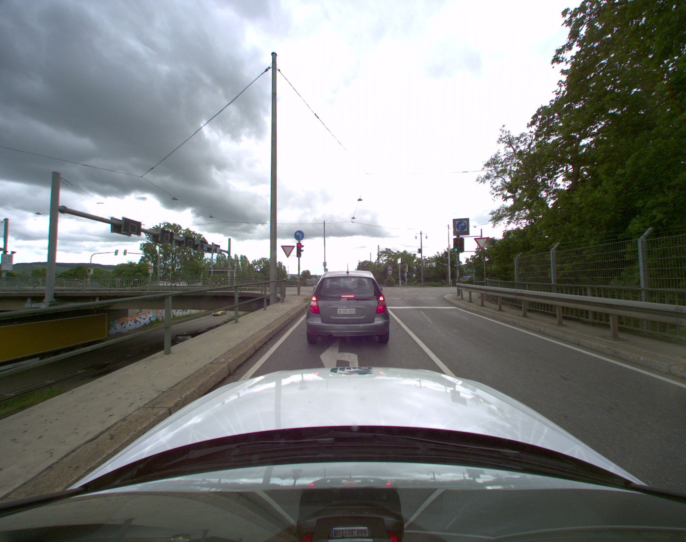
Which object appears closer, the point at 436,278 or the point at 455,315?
the point at 455,315

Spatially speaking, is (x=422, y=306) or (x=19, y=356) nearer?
(x=422, y=306)

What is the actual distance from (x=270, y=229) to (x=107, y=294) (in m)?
13.6

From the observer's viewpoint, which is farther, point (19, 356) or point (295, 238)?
point (19, 356)

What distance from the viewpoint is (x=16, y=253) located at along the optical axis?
40.6 meters

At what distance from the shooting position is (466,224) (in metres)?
15.1

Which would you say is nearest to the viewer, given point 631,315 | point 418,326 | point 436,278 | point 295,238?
point 631,315

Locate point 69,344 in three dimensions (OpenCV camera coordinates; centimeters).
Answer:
(-2704, 720, 2610)

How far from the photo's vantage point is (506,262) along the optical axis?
15021mm

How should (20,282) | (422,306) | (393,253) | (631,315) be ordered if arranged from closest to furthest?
(631,315) < (422,306) < (20,282) < (393,253)

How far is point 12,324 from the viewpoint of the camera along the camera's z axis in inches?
873

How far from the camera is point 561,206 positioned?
989 centimetres

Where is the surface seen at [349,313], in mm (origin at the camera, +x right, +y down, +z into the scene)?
(138, 839, 5165)

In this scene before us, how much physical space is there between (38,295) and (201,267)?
67.2m

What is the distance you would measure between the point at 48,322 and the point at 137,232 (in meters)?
12.2

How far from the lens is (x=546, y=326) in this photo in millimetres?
6339

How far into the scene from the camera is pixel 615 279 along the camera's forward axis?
8.23m

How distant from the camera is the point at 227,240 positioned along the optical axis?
4179cm

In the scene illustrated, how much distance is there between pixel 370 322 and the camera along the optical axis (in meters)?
5.14

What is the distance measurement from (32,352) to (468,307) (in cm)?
3502

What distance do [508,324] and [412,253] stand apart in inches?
2149

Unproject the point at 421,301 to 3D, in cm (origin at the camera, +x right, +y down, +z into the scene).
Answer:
(410, 157, 1337)

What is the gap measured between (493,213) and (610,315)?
15.2m
